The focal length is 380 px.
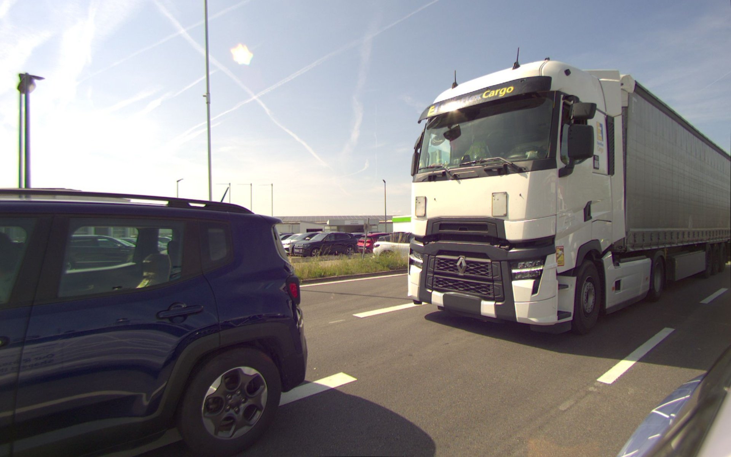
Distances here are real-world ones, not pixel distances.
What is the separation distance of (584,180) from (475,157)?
4.86 ft

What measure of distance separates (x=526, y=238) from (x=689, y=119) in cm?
715

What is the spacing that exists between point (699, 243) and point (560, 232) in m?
8.37

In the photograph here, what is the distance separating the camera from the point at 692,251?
10.2 m

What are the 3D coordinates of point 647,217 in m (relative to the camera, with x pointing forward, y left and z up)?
(7.01, -5.32, 0.12)

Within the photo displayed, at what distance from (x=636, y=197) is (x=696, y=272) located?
5551 millimetres

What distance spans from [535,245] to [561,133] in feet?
6.56

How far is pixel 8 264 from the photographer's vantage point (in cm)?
201

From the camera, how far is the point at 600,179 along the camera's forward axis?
5.51 meters

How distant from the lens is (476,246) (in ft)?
17.2

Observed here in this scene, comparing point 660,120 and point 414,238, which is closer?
point 414,238

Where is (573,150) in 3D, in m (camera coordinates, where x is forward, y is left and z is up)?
(4.75, -2.68, 0.89)

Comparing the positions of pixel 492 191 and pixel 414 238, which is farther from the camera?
pixel 414 238

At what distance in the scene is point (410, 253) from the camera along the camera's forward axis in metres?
6.38

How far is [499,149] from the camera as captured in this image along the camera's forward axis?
275 inches

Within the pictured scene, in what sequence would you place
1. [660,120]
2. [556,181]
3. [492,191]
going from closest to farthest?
[556,181], [492,191], [660,120]

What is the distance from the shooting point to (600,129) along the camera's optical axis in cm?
558

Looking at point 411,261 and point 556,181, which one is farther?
point 411,261

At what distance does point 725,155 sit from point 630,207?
9.61 meters

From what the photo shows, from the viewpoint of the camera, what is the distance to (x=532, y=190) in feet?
15.5

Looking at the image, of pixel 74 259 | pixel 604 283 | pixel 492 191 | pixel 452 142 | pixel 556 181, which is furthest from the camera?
pixel 452 142

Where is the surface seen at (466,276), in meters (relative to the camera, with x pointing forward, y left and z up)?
(5.35, -1.50, -0.72)

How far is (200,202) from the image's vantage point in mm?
2606
